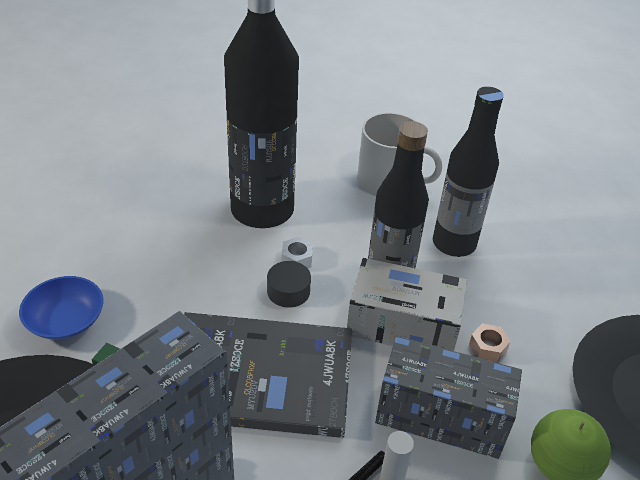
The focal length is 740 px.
Input: Can you tell how far the cylinder at (288,284) is from the camera? Answer in centimetres.
Output: Depth: 89 cm.
Input: Can you tell how far the bottle at (401,202) is from the camera? Answer in centimetres.
Output: Depth: 82 cm.
Input: Can you tell how far the nut at (298,248) is from the camera? Answer in centimetres.
Output: Depth: 96 cm.
Input: Can you tell how far the spot at (215,15) is from the camera? Answer in centimetres.
Output: Depth: 143 cm.
